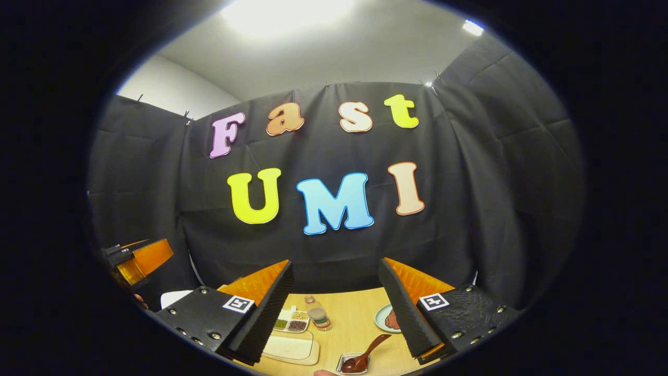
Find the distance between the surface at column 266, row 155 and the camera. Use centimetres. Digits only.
90.6
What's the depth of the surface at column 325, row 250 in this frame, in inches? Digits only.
32.3
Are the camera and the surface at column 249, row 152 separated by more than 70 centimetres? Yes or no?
Yes.
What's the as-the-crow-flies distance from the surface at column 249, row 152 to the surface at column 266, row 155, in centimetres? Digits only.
12.5
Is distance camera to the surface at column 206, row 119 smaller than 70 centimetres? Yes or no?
No.
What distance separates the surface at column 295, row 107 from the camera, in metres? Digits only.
0.971
